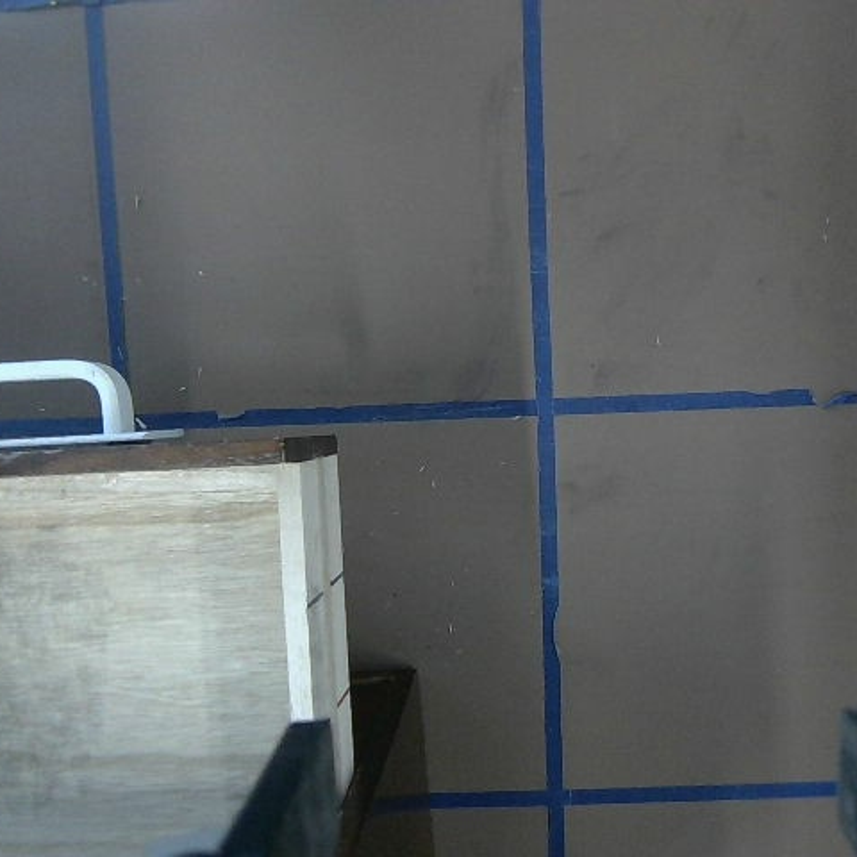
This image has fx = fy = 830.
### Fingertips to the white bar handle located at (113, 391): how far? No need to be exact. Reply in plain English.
The Euclidean distance from the gripper fingertips to the white bar handle located at (113, 391) is 25 centimeters.

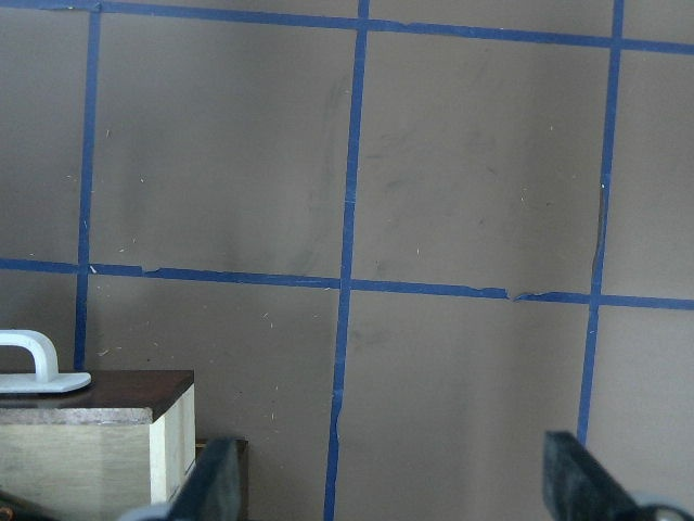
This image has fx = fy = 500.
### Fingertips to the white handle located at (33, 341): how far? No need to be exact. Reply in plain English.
The Euclidean distance from the gripper fingertips to the white handle located at (33, 341) is 29 centimeters.

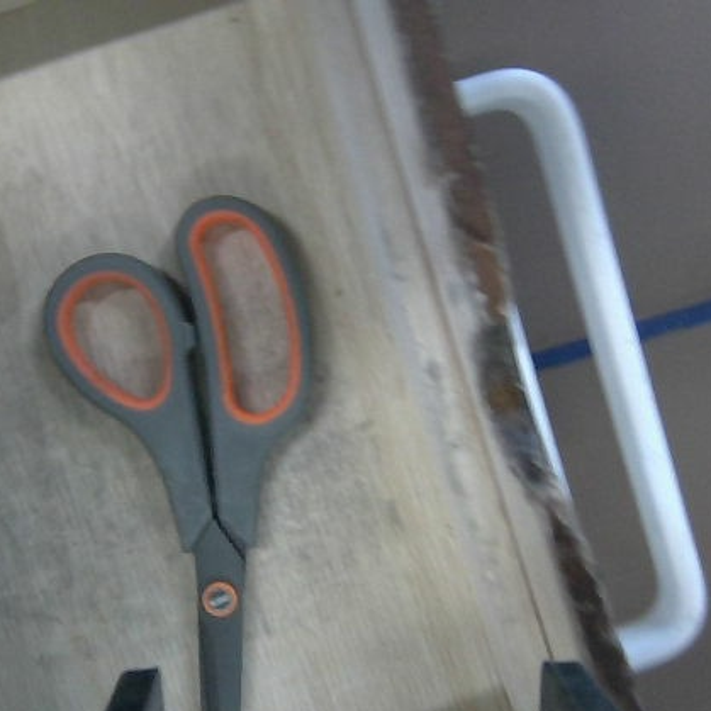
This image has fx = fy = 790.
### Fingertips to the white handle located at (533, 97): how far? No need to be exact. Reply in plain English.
The Euclidean distance from the gripper fingertips to the white handle located at (533, 97) is 15 centimeters.

